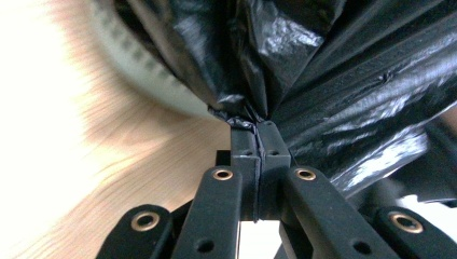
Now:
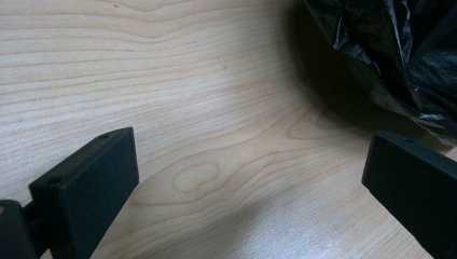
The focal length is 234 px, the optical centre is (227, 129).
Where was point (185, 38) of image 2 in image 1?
out of view
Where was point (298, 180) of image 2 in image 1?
[143, 182]
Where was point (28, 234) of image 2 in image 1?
on the gripper
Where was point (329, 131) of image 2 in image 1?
[176, 123]
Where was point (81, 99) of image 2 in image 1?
out of view
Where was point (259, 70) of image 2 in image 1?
[91, 77]
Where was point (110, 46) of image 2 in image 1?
out of view
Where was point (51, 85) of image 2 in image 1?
out of view
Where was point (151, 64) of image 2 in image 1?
out of view
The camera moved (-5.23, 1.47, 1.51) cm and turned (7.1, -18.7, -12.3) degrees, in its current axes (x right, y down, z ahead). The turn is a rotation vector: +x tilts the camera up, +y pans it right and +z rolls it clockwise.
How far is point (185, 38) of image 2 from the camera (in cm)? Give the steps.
Same point in image 1: out of view, so can't triangulate
Depth by eye: about 15.9 cm
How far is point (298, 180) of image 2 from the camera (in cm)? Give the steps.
Same point in image 1: (143, 182)
Lens distortion: small
Without the rotation = (143, 182) rotated by (-7.1, 18.7, 12.3) degrees = (209, 198)
Disparity in x = 209 - 298 = -89 px
Pixels from centre = 209 - 227 = -18 px
Depth = (focal length * move right - pixels from centre * move ahead) / disparity = (234 * (-5.23) - (-18) * 1.51) / (-89) = (-1223.82 - (-27.18)) / (-89) = -1196.64 / (-89) = 13.4 cm
